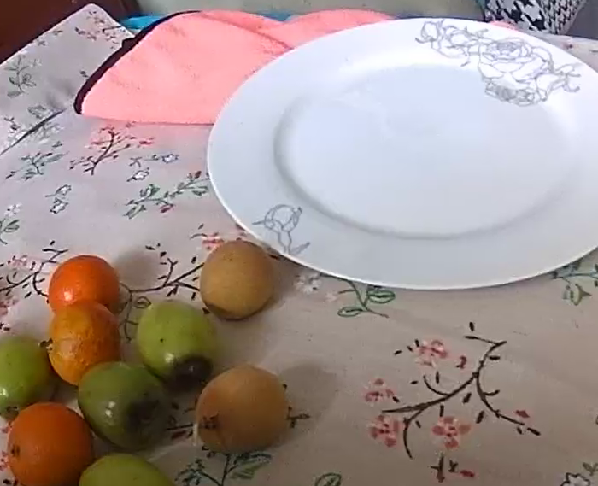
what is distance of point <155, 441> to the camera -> 0.197 m
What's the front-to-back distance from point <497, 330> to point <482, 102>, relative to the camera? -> 0.095 m
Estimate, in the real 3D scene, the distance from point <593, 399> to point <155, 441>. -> 0.145 m
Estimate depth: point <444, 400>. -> 0.195 m
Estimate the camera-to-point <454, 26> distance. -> 0.344 m
